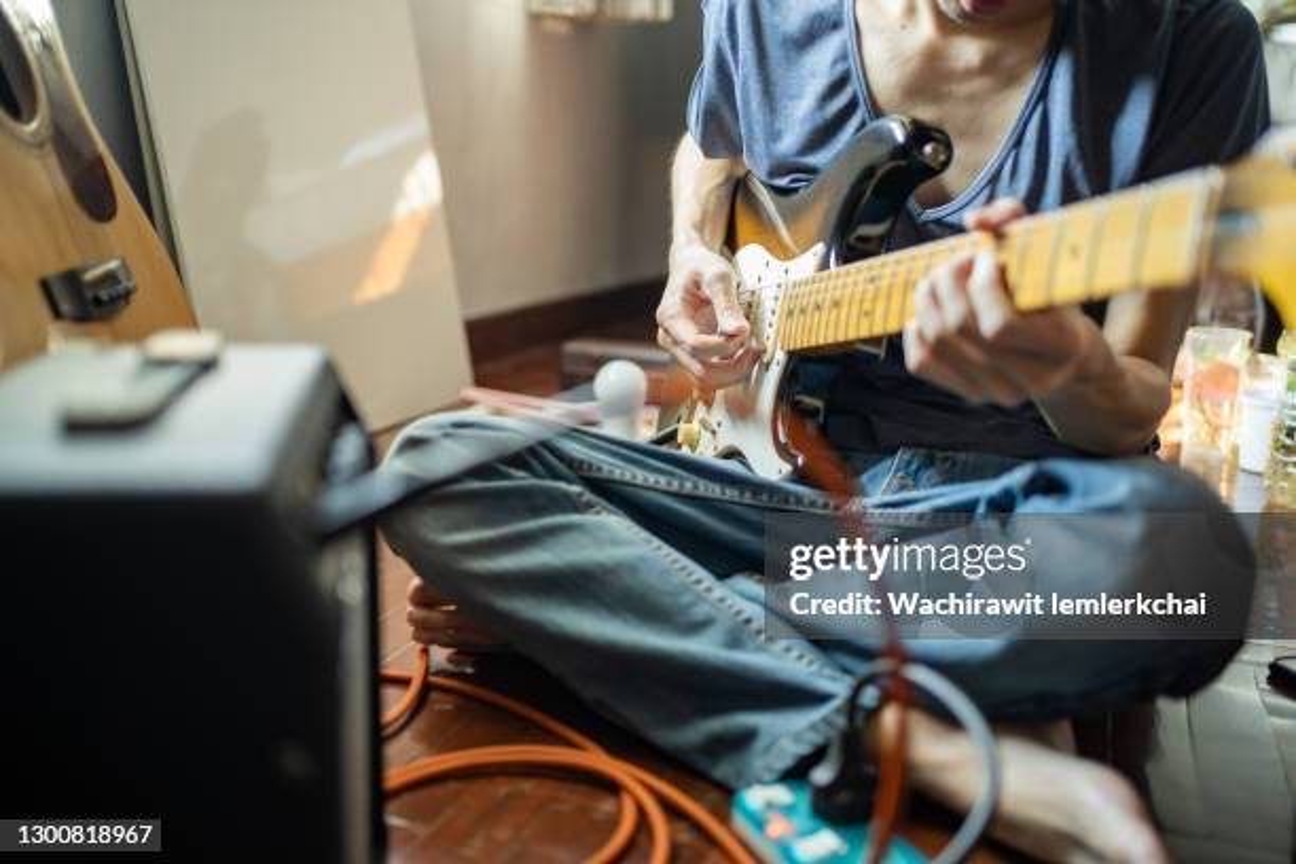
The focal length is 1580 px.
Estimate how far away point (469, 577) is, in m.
1.417
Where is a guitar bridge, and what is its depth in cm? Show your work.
Position in the image: (90, 291)
Edge pixels: (45, 299), (134, 282)
Apparent span = √((134 - 45)² + (299 - 282)²) = 91 px
Actual span ≈ 8.7 cm
Depth = focal length · actual span / apparent span = 1580 · 8.7 / 91 = 151.1 cm
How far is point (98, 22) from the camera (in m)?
2.053
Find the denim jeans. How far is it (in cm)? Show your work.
Position in the image: (695, 587)
Edge pixels: (390, 543), (1235, 644)
Apparent span = √((1235 - 390)² + (644 - 543)²) = 851 px
Actual span ≈ 75.8 cm
Depth = focal length · actual span / apparent span = 1580 · 75.8 / 851 = 140.7 cm
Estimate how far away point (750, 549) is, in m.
1.490
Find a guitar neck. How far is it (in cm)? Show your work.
Position in the image: (1028, 263)
Edge pixels: (782, 318), (1214, 217)
Apparent span = √((1214 - 782)² + (318 - 217)²) = 444 px
Actual span ≈ 31.5 cm
Depth = focal length · actual span / apparent span = 1580 · 31.5 / 444 = 112.1 cm
